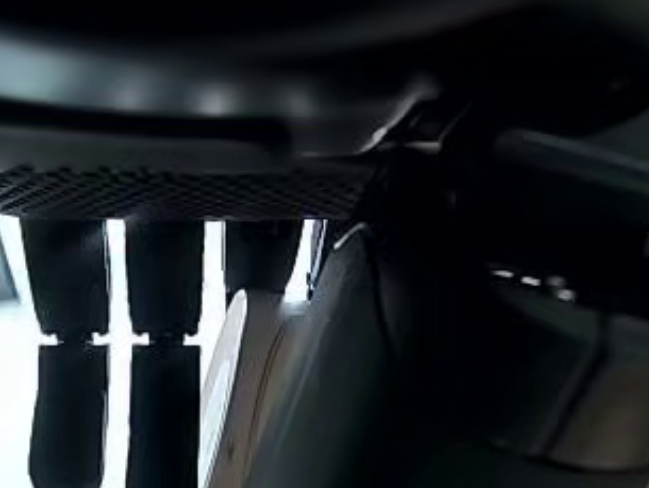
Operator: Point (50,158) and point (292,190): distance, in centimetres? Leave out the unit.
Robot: 2.9
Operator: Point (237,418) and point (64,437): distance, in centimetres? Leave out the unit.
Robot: 3.9
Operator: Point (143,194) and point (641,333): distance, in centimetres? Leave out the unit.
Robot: 5.6
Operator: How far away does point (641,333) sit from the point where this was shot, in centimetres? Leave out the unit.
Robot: 5.9
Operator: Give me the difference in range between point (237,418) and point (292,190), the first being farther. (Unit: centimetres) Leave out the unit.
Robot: 4.7
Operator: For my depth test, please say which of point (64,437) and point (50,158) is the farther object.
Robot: point (64,437)
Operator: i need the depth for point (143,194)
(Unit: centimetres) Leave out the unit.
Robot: 8.2
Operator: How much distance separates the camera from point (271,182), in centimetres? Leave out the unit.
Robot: 8.0
